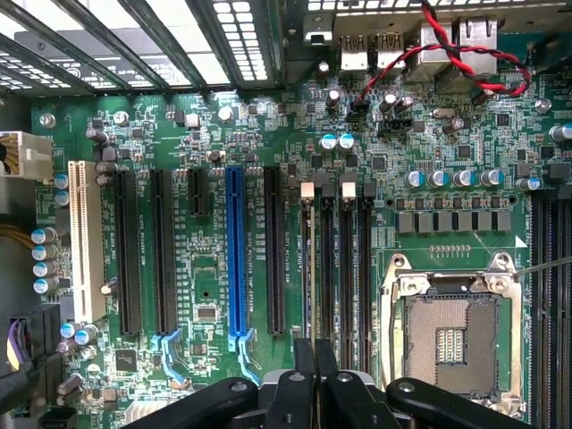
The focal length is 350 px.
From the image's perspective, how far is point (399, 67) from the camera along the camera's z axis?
17.6 centimetres

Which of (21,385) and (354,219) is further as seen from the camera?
(354,219)

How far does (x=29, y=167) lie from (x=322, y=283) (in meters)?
0.164

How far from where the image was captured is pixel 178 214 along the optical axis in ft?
0.644

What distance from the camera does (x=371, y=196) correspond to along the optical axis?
6.99 inches

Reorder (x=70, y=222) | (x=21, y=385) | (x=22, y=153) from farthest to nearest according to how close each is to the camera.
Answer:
(x=70, y=222) → (x=22, y=153) → (x=21, y=385)

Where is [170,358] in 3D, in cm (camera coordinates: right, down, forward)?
(-6.2, 7.6, 18.9)

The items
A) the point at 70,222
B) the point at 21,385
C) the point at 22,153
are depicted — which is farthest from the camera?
the point at 70,222

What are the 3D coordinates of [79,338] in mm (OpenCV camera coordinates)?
(-114, 66, 193)

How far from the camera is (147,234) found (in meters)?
0.197

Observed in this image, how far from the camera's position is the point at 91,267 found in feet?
0.612

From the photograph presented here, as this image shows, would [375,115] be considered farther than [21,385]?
Yes

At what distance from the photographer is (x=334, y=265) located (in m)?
0.193

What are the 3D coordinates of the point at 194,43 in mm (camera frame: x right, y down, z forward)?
(-37, -70, 140)

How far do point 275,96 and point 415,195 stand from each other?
0.093 m

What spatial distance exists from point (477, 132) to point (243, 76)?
0.128m

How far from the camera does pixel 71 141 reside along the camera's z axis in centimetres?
19.6

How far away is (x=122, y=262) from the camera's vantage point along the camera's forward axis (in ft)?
0.631

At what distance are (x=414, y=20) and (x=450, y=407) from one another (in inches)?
6.17

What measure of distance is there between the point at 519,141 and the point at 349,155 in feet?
0.302

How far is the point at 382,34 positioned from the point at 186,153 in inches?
4.65

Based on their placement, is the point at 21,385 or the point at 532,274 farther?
the point at 532,274

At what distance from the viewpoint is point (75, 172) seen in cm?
18.1
